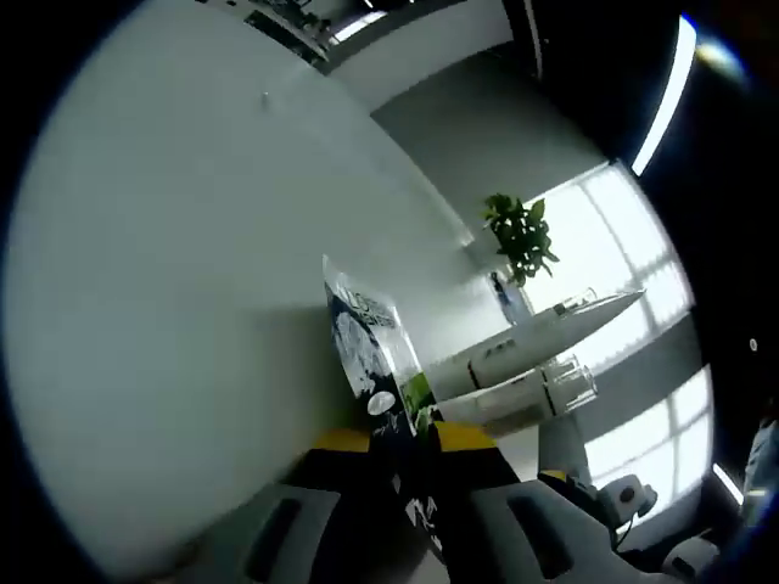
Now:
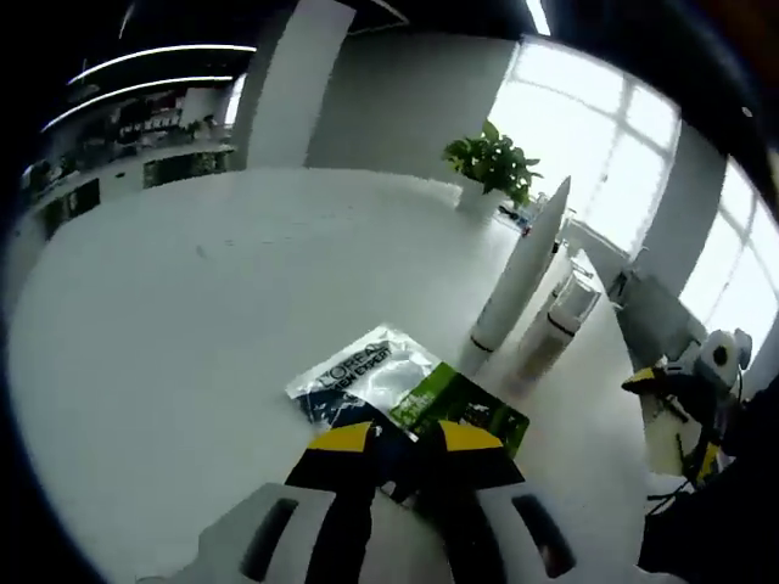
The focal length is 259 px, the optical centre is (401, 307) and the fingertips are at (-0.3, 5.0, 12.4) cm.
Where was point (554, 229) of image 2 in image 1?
[596, 327]
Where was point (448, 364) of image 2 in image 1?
[426, 378]
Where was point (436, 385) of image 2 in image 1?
[421, 389]
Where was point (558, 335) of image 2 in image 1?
[545, 408]
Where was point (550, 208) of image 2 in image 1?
[605, 310]
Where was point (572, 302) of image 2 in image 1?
[571, 388]
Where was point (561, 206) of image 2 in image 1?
[613, 315]
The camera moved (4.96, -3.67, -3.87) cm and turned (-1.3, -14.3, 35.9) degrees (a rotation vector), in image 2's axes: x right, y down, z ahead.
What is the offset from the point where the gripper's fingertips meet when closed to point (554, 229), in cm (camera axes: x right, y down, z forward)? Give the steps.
Match in image 1: (596, 327)
Lens distortion: too large to triangulate
Estimated depth ≈ 14.0 cm
Right of the camera ≈ 9.8 cm
Down from the camera ≈ -5.0 cm
From the fingertips = (right, down, depth) − fingertips = (9.8, -5.0, 14.0) − (-0.3, 5.0, 12.4) = (10.1, -10.0, 1.6) cm
Between the fingers? no
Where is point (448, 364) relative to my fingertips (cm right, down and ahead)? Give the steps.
Match in image 1: (426, 378)
Lens distortion: small
With the camera's turn undone = (426, 378) rotated by (1.3, 14.3, -35.9) degrees = (529, 327)
Disparity in x = 529 − 448 = 81 px
Pixels from centre = 529 − 401 = 128 px
Depth = (focal length × move right − pixels from centre × move ahead) / disparity = (259 × 4.96 − 128 × (-3.87)) / 81 = (1284.64 − (-495.36)) / 81 = 1780 / 81 = 22.0 cm
Right of the camera ≈ 4.1 cm
Down from the camera ≈ 5.0 cm
From the fingertips = (right, down, depth) − fingertips = (4.1, 5.0, 22.0) − (-0.3, 5.0, 12.4) = (4.4, 0.0, 9.6) cm
Between the fingers? no
